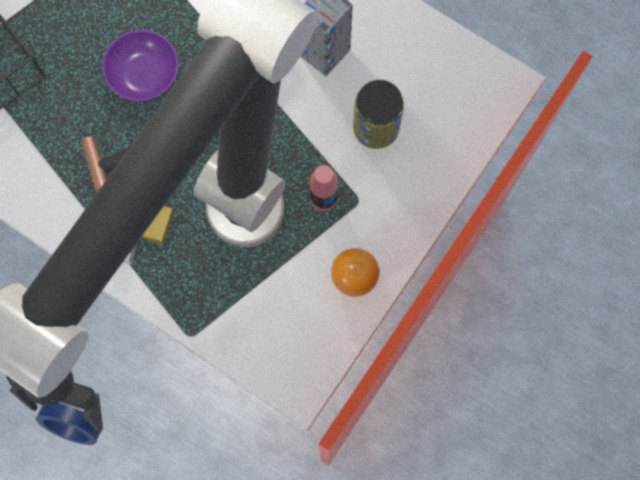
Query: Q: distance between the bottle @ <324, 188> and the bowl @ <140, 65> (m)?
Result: 0.44 meters
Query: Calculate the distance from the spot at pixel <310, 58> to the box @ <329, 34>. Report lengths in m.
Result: 0.14 meters
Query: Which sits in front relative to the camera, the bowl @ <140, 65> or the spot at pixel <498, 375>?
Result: The bowl @ <140, 65>
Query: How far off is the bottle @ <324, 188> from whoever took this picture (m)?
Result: 1.76 meters
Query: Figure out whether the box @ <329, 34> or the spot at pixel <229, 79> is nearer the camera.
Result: The spot at pixel <229, 79>
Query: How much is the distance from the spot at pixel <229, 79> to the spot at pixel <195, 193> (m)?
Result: 0.45 meters
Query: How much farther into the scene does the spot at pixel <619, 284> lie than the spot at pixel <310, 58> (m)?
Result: 0.69 meters
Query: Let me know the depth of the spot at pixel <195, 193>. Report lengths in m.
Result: 1.72 meters
